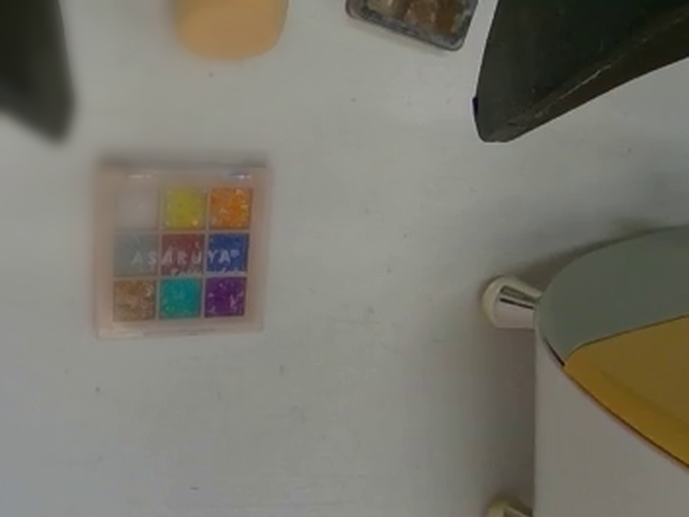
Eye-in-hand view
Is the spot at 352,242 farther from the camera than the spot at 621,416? yep
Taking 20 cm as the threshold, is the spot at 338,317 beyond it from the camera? yep
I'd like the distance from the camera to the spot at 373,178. Somewhere near 33.8 cm.
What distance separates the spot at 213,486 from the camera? 35.4 cm.
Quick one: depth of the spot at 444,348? Looks like 38.1 cm.
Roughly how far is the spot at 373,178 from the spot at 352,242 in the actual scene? Close to 3.0 cm.
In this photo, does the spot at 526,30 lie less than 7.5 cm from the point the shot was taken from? nope
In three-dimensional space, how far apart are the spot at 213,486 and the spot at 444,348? approx 12.7 cm
